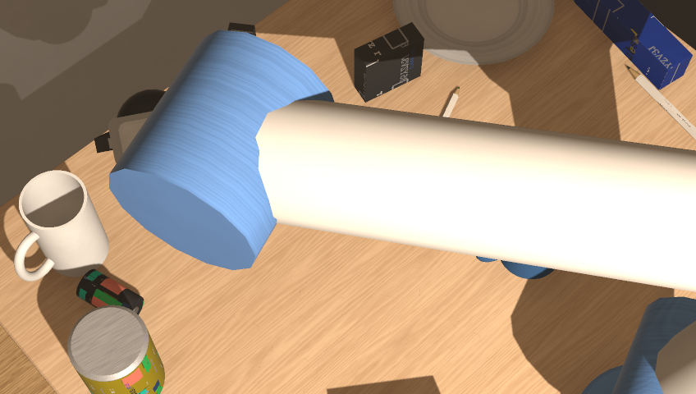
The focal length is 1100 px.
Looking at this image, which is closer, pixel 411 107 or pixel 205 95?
pixel 205 95

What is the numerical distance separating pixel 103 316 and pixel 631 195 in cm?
55.7

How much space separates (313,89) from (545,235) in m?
0.18

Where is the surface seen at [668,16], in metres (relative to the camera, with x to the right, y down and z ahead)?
(0.432, -0.244, 1.486)

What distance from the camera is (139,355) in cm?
100.0

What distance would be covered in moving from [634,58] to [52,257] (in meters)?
0.69

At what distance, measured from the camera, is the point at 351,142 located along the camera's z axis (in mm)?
678

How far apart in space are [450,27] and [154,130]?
2.208ft

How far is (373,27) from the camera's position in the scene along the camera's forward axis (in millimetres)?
1307

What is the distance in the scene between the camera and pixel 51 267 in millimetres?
1132

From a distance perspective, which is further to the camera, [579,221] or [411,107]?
[411,107]

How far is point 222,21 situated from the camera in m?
1.74

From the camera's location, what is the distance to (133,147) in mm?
701

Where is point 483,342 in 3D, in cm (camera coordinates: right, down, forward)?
(13.7, 14.8, 112.2)

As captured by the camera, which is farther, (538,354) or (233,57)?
(538,354)

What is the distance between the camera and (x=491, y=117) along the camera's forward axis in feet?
4.09

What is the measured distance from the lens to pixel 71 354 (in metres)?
1.00

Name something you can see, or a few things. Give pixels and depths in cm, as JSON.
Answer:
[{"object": "battery", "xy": [107, 292], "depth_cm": 111.2}, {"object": "can", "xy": [115, 353], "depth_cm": 100.1}]
